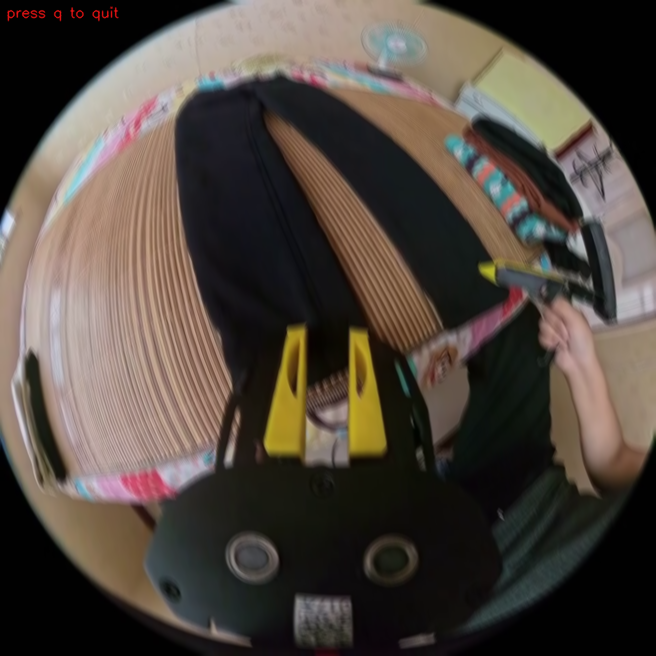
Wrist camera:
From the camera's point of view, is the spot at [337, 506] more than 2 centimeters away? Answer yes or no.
Yes
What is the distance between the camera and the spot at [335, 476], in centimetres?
Roughly 4.8 centimeters from the viewpoint.
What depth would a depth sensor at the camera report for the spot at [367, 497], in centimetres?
The spot at [367, 497] sits about 4.3 centimeters away.
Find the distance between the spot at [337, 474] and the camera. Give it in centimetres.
That's 4.8 centimeters.
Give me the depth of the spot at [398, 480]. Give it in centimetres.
4.6 centimeters from the camera.
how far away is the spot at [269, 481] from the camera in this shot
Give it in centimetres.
It's 4.6 centimeters away.
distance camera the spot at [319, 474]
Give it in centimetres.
That's 4.8 centimeters.
